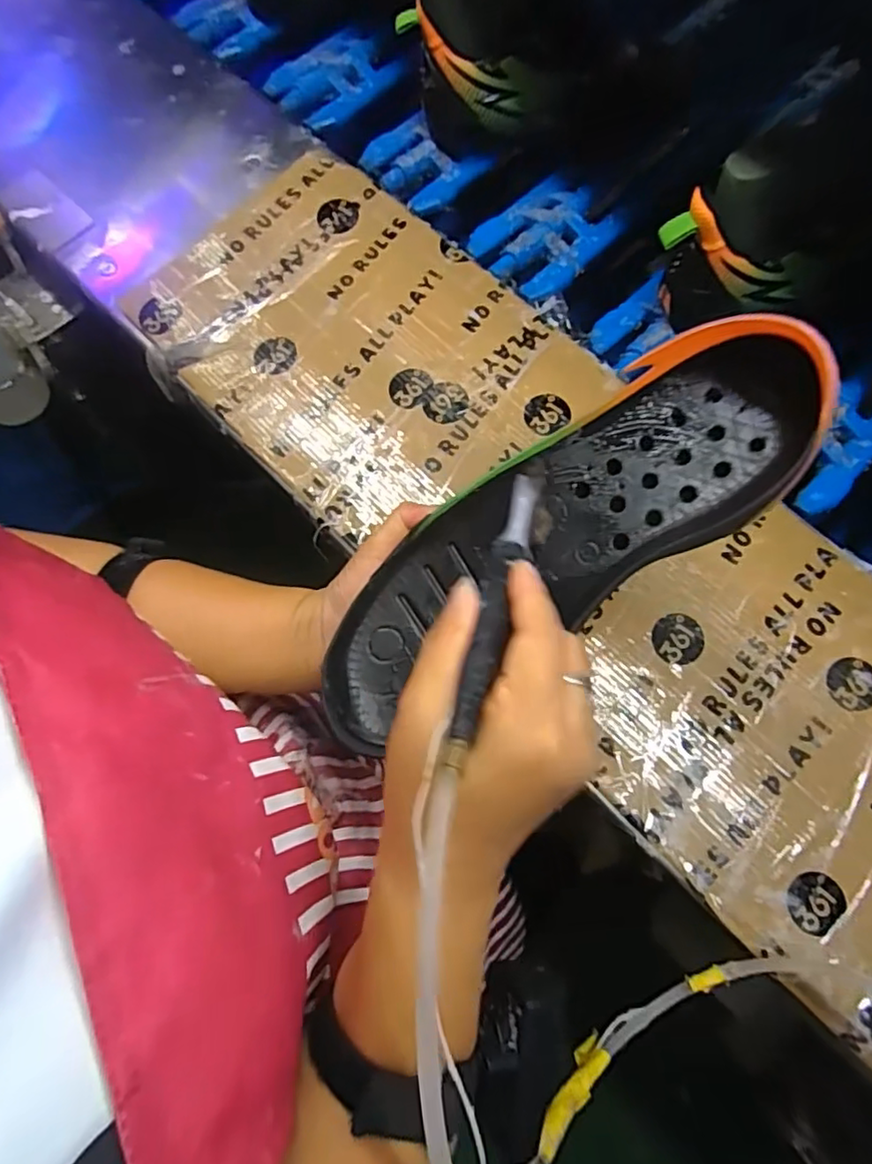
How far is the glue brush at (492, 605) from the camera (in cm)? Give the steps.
Opposite edges: (530, 475), (454, 771)
Actual size parallel to the image plane ≈ 12.2 cm
Size in the image = √((530 − 454)² + (771 − 475)²) = 306 px
Focal length ≈ 610 px
Distance = focal length × actual size / size in the image = 610 × 12.2 / 306 = 24.3 cm
